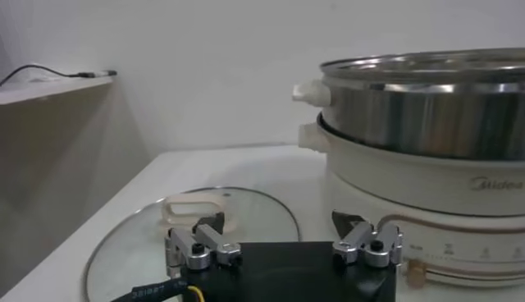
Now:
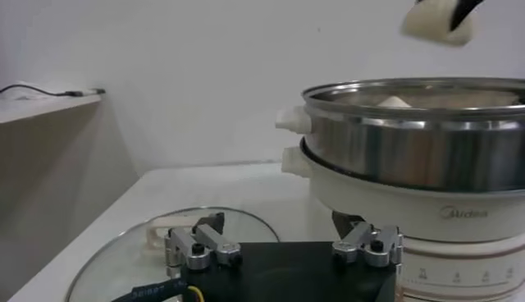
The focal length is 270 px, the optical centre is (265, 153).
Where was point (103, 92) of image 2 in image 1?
[115, 73]
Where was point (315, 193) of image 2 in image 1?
[333, 169]
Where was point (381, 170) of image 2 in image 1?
[405, 139]
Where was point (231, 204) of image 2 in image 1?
[247, 184]
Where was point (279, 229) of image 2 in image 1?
[295, 209]
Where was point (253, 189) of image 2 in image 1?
[267, 170]
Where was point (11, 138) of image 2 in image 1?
[26, 121]
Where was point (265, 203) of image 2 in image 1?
[279, 184]
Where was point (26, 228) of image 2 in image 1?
[44, 210]
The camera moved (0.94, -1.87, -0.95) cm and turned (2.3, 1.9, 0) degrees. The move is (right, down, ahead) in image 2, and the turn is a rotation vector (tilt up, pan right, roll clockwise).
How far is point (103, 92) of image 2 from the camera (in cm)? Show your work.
Same point in image 1: (115, 73)
Lens distortion: small
Without the rotation = (115, 73) rotated by (-2.3, -1.9, 0) degrees = (105, 83)
Parallax in y = 83 − 92 = -9 px, too small to triangulate
Depth by eye ≈ 66.8 cm
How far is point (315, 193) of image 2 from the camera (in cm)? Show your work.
Same point in image 1: (333, 169)
Lens distortion: small
Without the rotation = (333, 169) rotated by (-2.3, -1.9, 0) degrees = (324, 180)
Parallax in y = 180 − 193 = -13 px
Pixels from centre = 180 − 153 = 27 px
Depth = (focal length × move down − pixels from centre × move ahead) / parallax = (270 × (-1.87) − 27 × (-0.95)) / (-13) = (-504.9 − (-25.65)) / (-13) = -479.25 / (-13) = 36.9 cm
